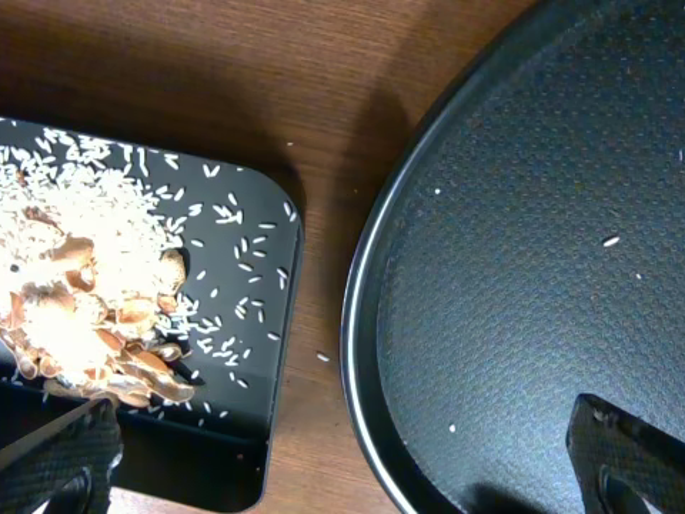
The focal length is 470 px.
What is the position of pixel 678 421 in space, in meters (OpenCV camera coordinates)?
(0.169, 0.083, 0.228)

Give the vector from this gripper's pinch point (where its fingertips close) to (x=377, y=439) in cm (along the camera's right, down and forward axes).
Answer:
(1.8, 6.0, 14.4)

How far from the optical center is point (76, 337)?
23.7 cm

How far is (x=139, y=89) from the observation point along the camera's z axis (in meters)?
0.207

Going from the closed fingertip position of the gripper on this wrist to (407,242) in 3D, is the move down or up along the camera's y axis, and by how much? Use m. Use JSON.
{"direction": "up", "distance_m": 0.041}

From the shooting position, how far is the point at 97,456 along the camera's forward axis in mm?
88

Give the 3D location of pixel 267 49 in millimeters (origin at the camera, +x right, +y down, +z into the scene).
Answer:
(-31, -86, 192)

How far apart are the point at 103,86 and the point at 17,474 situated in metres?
0.188

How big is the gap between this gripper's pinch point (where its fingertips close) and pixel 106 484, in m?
0.048

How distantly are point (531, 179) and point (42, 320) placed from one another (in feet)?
0.782

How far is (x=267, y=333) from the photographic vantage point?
243mm

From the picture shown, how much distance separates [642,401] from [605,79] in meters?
0.157

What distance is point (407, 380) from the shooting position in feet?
0.793

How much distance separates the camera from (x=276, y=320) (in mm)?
239

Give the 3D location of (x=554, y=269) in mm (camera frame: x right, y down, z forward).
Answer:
(96, 5, 207)

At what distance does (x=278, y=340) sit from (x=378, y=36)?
15.2cm

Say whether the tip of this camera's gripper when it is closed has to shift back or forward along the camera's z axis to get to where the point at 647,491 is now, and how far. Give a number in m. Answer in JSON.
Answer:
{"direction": "back", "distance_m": 0.023}

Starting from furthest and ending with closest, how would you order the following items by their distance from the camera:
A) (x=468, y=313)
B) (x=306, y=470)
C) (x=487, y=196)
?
(x=306, y=470)
(x=468, y=313)
(x=487, y=196)

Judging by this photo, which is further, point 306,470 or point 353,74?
point 306,470

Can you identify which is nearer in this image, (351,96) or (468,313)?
(351,96)

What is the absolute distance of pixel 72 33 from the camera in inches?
7.92

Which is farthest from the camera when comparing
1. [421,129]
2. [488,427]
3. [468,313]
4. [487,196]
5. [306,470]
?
[306,470]

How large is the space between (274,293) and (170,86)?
0.348 ft

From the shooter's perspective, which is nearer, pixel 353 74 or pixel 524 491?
pixel 353 74

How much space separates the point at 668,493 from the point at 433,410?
0.187m

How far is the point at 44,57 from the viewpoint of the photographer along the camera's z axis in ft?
0.680

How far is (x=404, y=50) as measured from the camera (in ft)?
0.607
